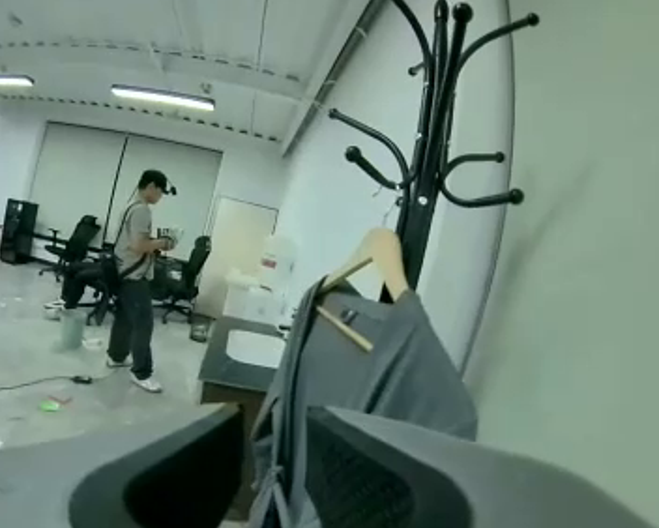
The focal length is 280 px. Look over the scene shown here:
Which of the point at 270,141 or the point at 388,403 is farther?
the point at 270,141

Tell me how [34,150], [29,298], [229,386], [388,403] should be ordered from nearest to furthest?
[388,403] < [229,386] < [29,298] < [34,150]

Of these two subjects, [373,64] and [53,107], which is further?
[53,107]

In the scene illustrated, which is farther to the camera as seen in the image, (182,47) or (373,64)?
(182,47)

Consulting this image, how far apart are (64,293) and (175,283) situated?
134.9 cm

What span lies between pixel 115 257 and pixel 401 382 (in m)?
2.25

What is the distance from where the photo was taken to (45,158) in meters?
3.05

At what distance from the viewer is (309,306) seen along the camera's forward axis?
0.52 m

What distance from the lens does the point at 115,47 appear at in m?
1.97

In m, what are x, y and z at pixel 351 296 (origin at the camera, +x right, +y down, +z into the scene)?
(0.034, 0.051, 0.438)

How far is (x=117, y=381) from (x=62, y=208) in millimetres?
3678

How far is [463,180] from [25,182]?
581.5 cm

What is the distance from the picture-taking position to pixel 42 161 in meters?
3.03

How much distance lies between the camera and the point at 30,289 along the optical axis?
2282 mm

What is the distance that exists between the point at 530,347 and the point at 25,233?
5822 millimetres

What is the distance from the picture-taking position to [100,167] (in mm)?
3451

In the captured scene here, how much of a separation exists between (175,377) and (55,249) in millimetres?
3366

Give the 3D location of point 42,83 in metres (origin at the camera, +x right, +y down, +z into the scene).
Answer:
(-4.025, -2.703, 2.348)

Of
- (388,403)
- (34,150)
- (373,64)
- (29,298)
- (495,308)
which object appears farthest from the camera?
(34,150)

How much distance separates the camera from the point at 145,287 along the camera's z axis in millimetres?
1889

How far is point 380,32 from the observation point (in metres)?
1.47

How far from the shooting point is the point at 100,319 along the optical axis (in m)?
2.26

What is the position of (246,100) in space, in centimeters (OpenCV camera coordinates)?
(-96.1, -202.4, 305.7)
